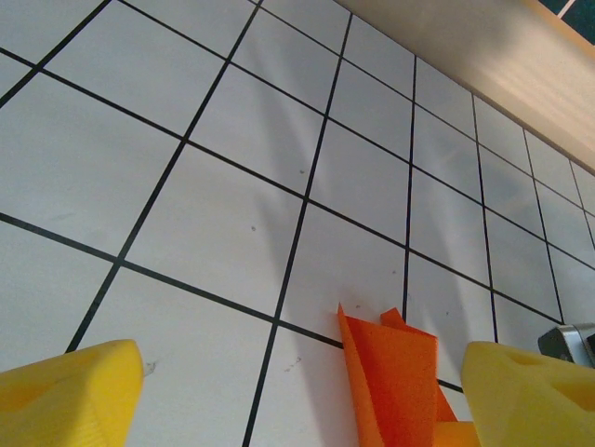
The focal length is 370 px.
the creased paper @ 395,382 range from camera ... 221 millimetres
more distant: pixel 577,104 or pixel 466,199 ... pixel 577,104
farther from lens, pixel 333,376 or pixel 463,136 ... pixel 463,136
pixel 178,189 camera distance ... 242 millimetres
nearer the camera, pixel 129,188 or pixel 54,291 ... pixel 54,291
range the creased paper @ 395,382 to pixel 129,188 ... 201 millimetres
